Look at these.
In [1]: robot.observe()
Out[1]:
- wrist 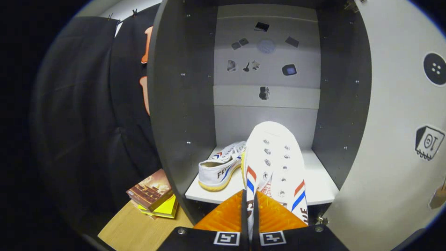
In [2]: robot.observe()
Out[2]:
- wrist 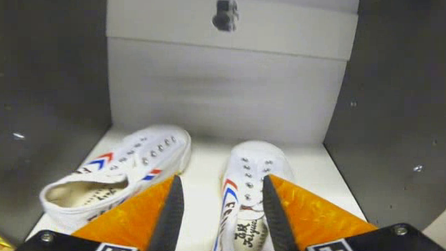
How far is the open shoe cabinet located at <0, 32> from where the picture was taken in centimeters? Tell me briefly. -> The open shoe cabinet located at <0, 32> sits about 13.9 cm away.
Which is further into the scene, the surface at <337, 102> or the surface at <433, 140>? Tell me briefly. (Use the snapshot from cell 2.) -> My answer is the surface at <337, 102>.
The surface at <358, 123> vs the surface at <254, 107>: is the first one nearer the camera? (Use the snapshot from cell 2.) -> Yes.
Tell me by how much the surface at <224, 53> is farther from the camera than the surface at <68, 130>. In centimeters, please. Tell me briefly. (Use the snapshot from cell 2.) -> Around 7.0 cm deeper.
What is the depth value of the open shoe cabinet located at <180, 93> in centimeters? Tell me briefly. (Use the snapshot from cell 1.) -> 29.0 cm or so.
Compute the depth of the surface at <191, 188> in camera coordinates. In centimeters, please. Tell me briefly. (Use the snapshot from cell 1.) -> Looks like 31.0 cm.
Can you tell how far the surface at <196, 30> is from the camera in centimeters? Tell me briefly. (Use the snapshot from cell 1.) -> It's roughly 30.4 cm from the lens.
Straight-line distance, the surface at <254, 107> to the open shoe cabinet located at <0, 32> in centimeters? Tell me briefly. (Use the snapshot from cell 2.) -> That's roughly 33.3 cm.
